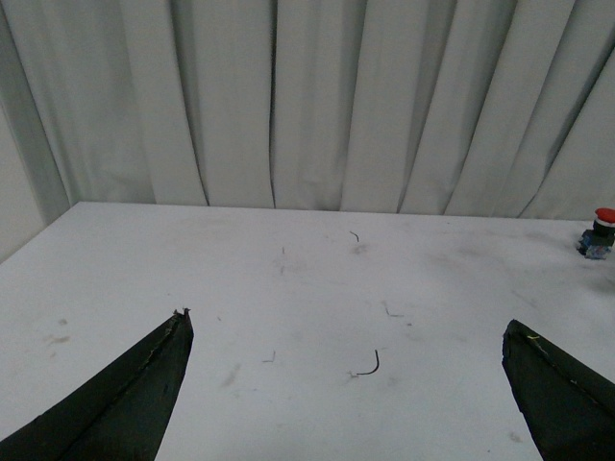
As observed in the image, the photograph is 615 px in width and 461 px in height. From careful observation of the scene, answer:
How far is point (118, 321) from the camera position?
1.476ft

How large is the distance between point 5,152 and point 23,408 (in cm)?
37.7

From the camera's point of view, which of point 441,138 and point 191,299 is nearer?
point 191,299

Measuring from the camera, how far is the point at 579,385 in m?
0.07

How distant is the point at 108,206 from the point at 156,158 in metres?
0.15

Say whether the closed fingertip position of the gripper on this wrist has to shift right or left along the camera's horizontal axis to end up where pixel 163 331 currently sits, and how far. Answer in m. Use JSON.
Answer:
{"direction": "left", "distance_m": 0.042}

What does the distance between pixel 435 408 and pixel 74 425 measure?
0.37 metres

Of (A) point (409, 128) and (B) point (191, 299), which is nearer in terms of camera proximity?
(B) point (191, 299)

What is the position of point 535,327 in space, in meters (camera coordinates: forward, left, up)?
(0.468, -0.280, -0.113)

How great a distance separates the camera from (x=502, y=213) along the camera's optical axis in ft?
2.29

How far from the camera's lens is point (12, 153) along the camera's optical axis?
55.3 centimetres

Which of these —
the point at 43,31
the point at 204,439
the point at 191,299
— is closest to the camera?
the point at 204,439

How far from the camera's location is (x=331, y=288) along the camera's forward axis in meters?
0.52

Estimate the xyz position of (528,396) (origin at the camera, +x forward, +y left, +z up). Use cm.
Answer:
(8.9, -5.2, -3.8)

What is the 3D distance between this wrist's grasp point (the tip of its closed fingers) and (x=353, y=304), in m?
0.40

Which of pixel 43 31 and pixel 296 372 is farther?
pixel 43 31

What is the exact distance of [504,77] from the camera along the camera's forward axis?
540mm

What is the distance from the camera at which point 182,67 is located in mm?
556

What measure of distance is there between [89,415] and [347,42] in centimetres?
56.0

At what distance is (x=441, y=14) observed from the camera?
1.674ft

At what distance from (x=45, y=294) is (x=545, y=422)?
1.840ft

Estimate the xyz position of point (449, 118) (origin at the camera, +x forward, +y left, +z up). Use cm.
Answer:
(58.8, -21.8, 18.1)

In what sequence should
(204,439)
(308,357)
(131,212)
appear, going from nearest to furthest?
(204,439) < (308,357) < (131,212)

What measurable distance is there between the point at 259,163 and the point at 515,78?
1.318 ft

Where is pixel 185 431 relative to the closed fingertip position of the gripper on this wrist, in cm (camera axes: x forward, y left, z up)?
(23.3, 11.6, -15.1)

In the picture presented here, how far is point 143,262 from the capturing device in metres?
0.55

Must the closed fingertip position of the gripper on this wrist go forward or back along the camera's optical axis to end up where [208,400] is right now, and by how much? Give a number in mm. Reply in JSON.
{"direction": "forward", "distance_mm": 261}
